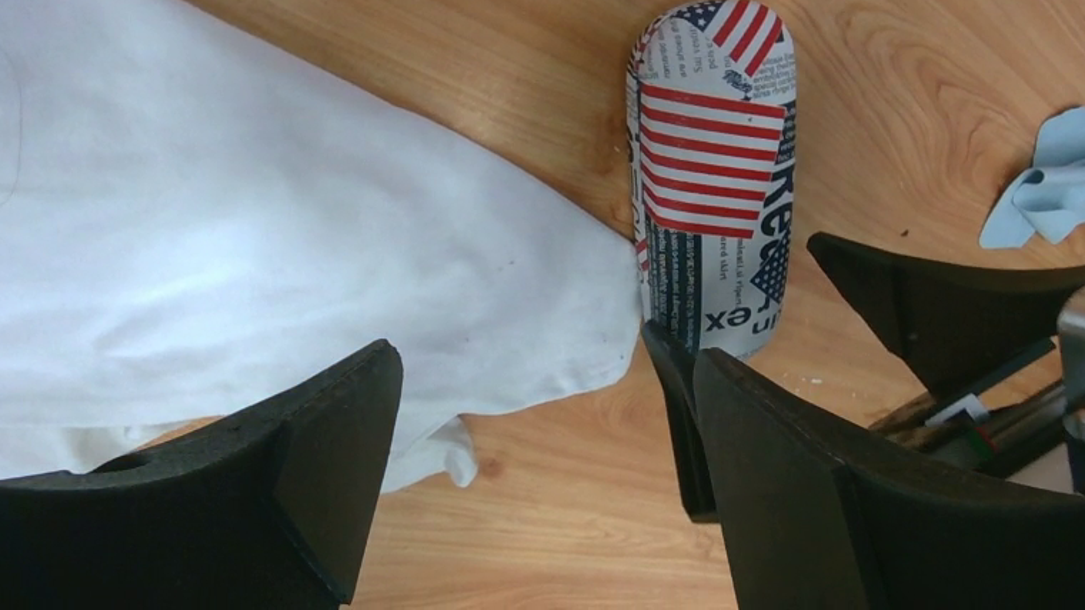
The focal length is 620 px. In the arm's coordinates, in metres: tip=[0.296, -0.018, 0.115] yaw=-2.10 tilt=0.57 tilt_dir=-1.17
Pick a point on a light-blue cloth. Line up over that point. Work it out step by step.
Light-blue cloth: at (1081, 182)
Where the gripper would land: (459, 224)
Gap right in the picture ≈ 0.344 m
Gap up in the picture ≈ -0.010 m (measured parallel to the ground, though from here the point appears above the landing spot)
Picture right, in the arm's axes = (cos(yaw), sin(yaw)) = (cos(-2.10), sin(-2.10)) = (-0.505, -0.863)
Picture up, in the arm's axes = (-sin(yaw), cos(yaw)) = (0.863, -0.505)
Move = gap right × picture right + gap up × picture up = 0.344 × (-0.505, -0.863) + (-0.010) × (0.863, -0.505) = (-0.182, -0.292) m
New position = tip + move = (0.296, -0.018) + (-0.182, -0.292) = (0.114, -0.310) m
Distance to move = √((-0.182)² + (-0.292)²) = 0.344 m
Lined up before moving (within 0.02 m)? 0.344 ≥ 0.02, so no
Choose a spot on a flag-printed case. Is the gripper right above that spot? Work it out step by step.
Flag-printed case: at (711, 85)
Where the gripper would land: (459, 224)
Gap right in the picture ≈ 0.086 m
Gap up in the picture ≈ 0.051 m
Picture right, in the arm's axes = (cos(yaw), sin(yaw)) = (cos(-2.10), sin(-2.10)) = (-0.505, -0.863)
Picture up, in the arm's axes = (-sin(yaw), cos(yaw)) = (0.863, -0.505)
Move = gap right × picture right + gap up × picture up = 0.086 × (-0.505, -0.863) + 0.051 × (0.863, -0.505) = (0.001, -0.100) m
New position = tip + move = (0.296, -0.018) + (0.001, -0.100) = (0.297, -0.118) m
Distance to move = √(0.001² + (-0.100)²) = 0.100 m
Lined up (within 0.02 m)? 0.100 ≥ 0.02, so no
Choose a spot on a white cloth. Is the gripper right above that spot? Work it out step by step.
White cloth: at (206, 220)
Where the gripper would land: (459, 224)
Gap right in the picture ≈ -0.080 m
Gap up in the picture ≈ 0.017 m
Picture right, in the arm's axes = (cos(yaw), sin(yaw)) = (cos(-2.10), sin(-2.10)) = (-0.505, -0.863)
Picture up, in the arm's axes = (-sin(yaw), cos(yaw)) = (0.863, -0.505)
Move = gap right × picture right + gap up × picture up = -0.080 × (-0.505, -0.863) + 0.017 × (0.863, -0.505) = (0.055, 0.060) m
New position = tip + move = (0.296, -0.018) + (0.055, 0.060) = (0.351, 0.042) m
Distance to move = √(0.055² + 0.060²) = 0.081 m
Lined up (within 0.02 m)? 0.081 ≥ 0.02, so no
